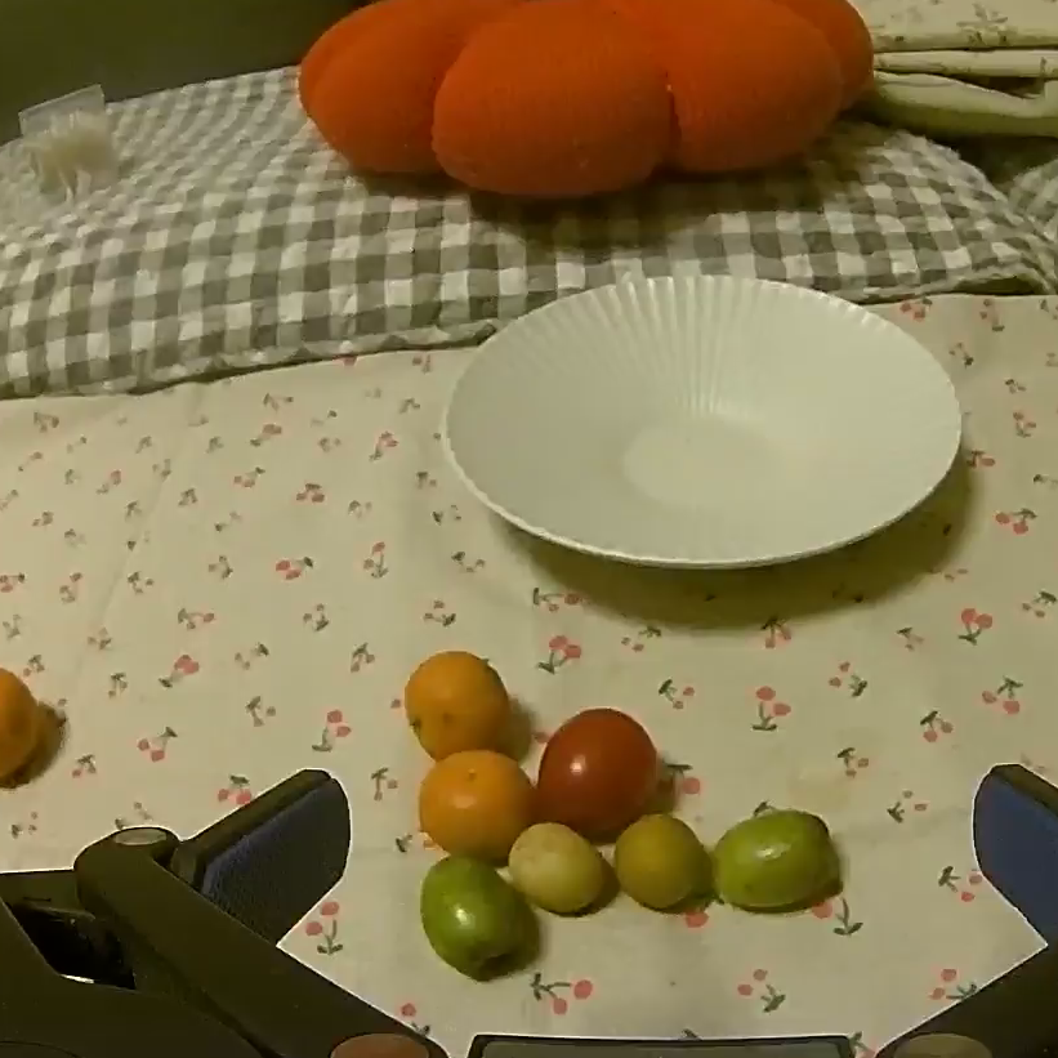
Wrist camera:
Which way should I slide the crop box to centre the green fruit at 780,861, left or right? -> right
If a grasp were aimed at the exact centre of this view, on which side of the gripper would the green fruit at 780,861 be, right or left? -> right
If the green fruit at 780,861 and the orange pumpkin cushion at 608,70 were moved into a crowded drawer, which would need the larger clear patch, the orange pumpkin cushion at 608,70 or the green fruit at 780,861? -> the orange pumpkin cushion
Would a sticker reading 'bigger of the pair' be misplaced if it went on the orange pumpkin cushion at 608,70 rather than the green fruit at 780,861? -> no
